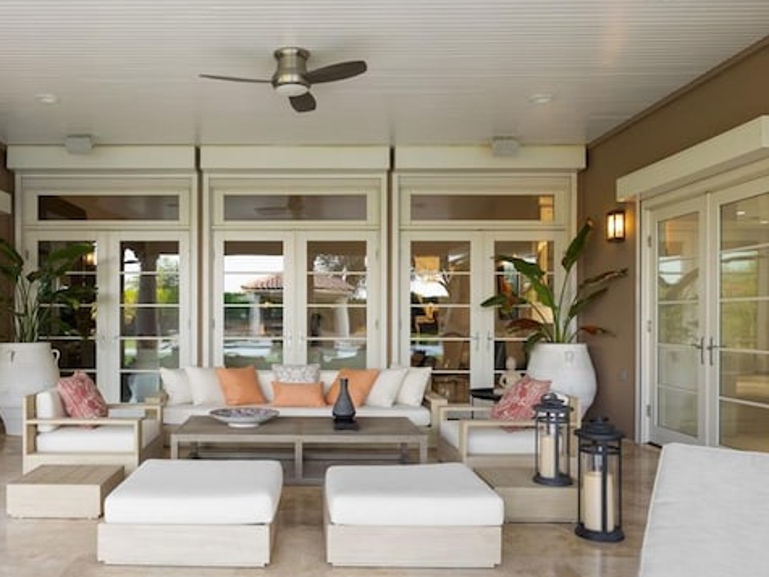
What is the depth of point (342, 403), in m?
5.02
